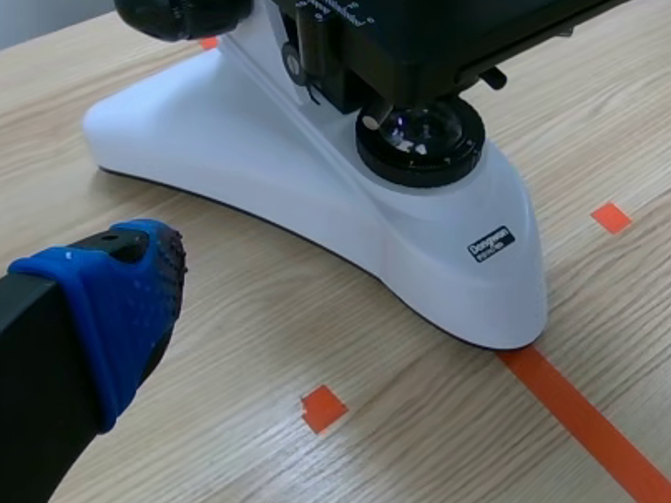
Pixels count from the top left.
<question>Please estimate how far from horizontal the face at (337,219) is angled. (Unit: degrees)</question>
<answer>80°</answer>
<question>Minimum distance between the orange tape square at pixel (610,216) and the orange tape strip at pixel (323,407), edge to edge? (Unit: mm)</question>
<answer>196mm</answer>
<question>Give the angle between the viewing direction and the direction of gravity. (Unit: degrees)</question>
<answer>38°</answer>
